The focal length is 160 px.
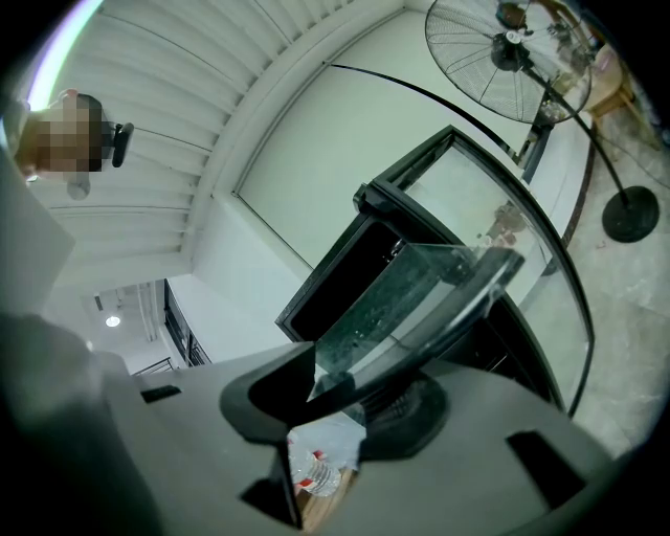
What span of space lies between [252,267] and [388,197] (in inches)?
52.29

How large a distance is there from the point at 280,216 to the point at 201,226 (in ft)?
3.69

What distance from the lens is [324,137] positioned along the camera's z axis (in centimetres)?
108.6

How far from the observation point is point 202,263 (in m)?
1.62

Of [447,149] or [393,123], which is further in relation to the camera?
[393,123]

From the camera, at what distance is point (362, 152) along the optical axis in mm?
1004

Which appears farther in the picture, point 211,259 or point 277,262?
point 211,259

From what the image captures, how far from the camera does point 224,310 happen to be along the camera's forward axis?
1.55 metres

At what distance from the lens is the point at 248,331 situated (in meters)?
1.43

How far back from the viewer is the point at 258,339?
54.84 inches

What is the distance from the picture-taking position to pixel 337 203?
112.5 centimetres

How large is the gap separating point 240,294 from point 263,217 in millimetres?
785

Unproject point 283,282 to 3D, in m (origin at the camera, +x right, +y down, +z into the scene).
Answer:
(-0.387, 0.138, 1.165)

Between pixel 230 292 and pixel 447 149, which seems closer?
pixel 447 149

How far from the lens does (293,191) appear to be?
1.24 metres

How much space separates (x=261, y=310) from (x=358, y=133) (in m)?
1.67

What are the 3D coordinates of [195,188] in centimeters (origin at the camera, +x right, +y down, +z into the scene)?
(-156.5, -84.9, 133.6)
